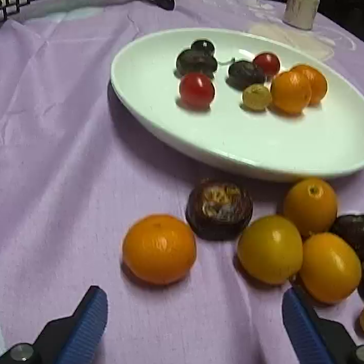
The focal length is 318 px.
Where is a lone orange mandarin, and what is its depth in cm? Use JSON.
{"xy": [158, 248], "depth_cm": 15.0}
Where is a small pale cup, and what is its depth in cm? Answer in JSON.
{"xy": [301, 6], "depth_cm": 52.1}
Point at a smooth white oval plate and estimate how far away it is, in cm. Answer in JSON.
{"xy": [297, 149], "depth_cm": 25.4}
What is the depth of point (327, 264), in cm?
15.5
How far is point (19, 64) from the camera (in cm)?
31.1
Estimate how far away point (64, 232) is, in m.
0.17
